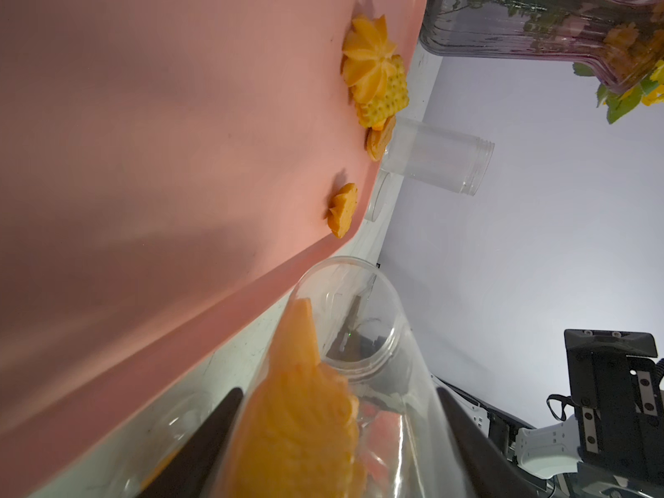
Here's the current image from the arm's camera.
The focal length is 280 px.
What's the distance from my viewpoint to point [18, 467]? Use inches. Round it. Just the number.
3

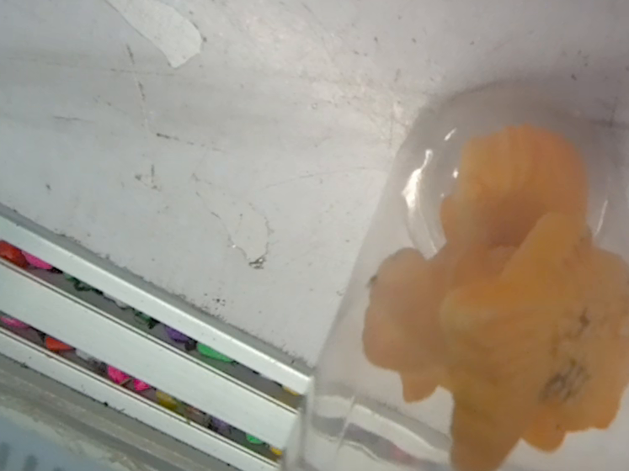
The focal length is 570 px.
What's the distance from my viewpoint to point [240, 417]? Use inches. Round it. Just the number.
9

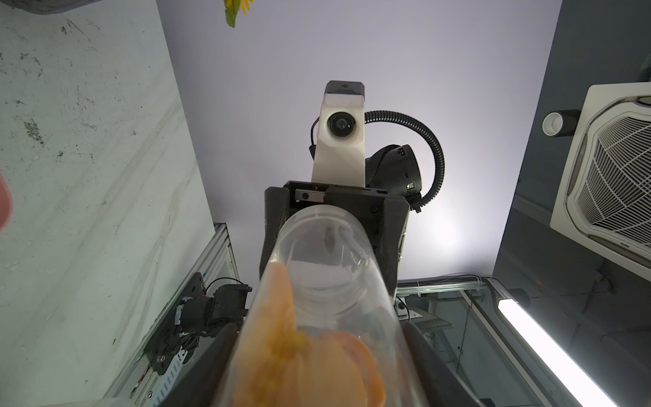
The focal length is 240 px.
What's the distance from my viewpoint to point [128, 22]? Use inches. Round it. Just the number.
17

